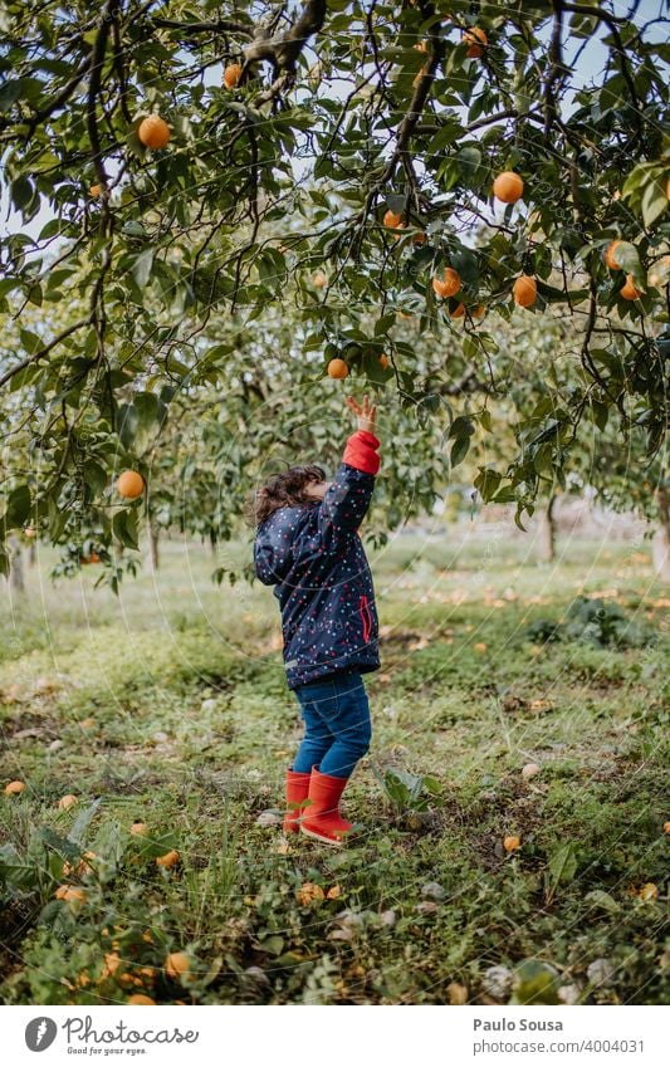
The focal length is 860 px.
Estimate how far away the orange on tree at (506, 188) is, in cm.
164.1
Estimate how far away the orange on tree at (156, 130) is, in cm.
151.4
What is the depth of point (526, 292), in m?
1.757
